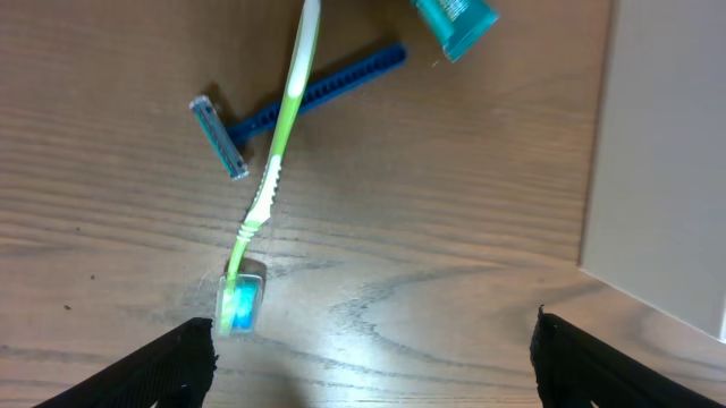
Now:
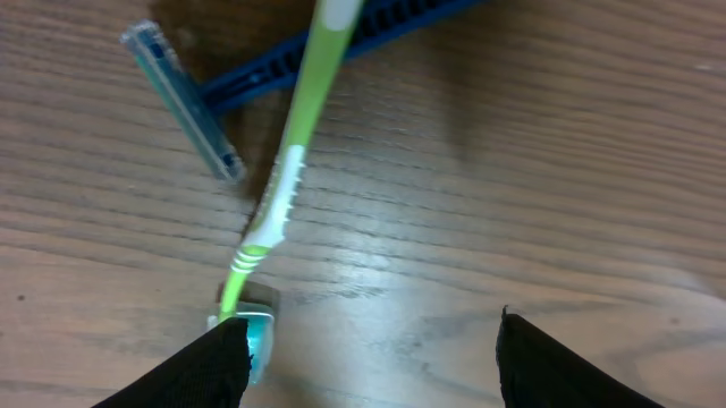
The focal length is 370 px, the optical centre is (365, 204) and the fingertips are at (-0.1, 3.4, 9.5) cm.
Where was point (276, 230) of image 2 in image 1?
[265, 209]
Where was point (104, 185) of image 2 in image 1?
[161, 193]
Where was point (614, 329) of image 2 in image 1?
[500, 288]
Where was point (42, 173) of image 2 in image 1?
[125, 187]
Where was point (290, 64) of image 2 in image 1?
[272, 116]
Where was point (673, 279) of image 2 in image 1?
[528, 246]
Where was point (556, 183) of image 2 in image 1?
[436, 181]
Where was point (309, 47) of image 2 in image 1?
[281, 107]
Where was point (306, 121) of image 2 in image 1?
[281, 142]
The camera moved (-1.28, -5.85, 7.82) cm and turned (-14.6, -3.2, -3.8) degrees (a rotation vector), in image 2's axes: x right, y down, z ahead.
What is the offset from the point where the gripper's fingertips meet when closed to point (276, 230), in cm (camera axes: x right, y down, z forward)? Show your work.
Same point in image 1: (265, 209)
Lens distortion: small
Corrected for the turn = (265, 209) rotated by (14.6, 3.2, 3.8) degrees = (287, 107)
Parallax in y = 107 − 230 = -123 px
Pixels from centre = 107 − 204 = -97 px
Depth = (focal length × move down − pixels from centre × move ahead) / parallax = (370 × (-5.85) − (-97) × 7.82) / (-123) = (-2164.5 − (-758.54)) / (-123) = -1405.96 / (-123) = 11.4 cm
Right of the camera = (x − centre x) × depth / focal length = (276 − 365) × 11.4 / 370 = -2.7 cm
Down from the camera = (y − centre y) × depth / focal length = (230 − 204) × 11.4 / 370 = 0.8 cm
Offset = (right, down, depth) − fingertips = (-2.7, 0.8, 11.4) − (-0.1, 3.4, 9.5) = (-2.6, -2.6, 1.9) cm
Between the fingers? no
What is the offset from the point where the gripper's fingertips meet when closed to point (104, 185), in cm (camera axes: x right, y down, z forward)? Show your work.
Same point in image 1: (161, 193)
Lens distortion: small
Corrected for the turn = (161, 193) rotated by (14.6, 3.2, 3.8) degrees = (183, 84)
Parallax in y = 84 − 185 = -101 px
Pixels from centre = 84 − 204 = -120 px
Depth = (focal length × move down − pixels from centre × move ahead) / parallax = (370 × (-5.85) − (-120) × 7.82) / (-101) = (-2164.5 − (-938.4)) / (-101) = -1226.1 / (-101) = 12.1 cm
Right of the camera = (x − centre x) × depth / focal length = (104 − 365) × 12.1 / 370 = -8.5 cm
Down from the camera = (y − centre y) × depth / focal length = (185 − 204) × 12.1 / 370 = -0.6 cm
Offset = (right, down, depth) − fingertips = (-8.5, -0.6, 12.1) − (-0.1, 3.4, 9.5) = (-8.4, -4.0, 2.6) cm
Between the fingers? no
